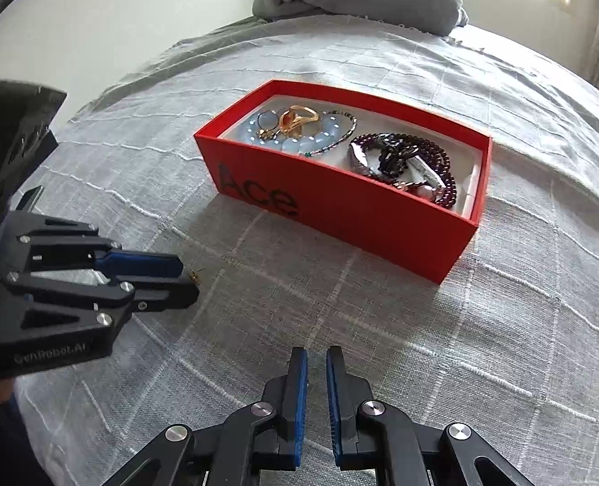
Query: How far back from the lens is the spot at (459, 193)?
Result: 13.9 centimetres.
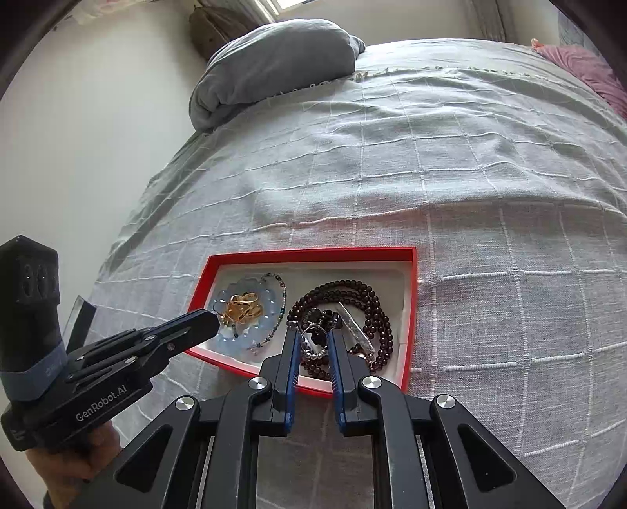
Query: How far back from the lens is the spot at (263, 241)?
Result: 27.4 centimetres.
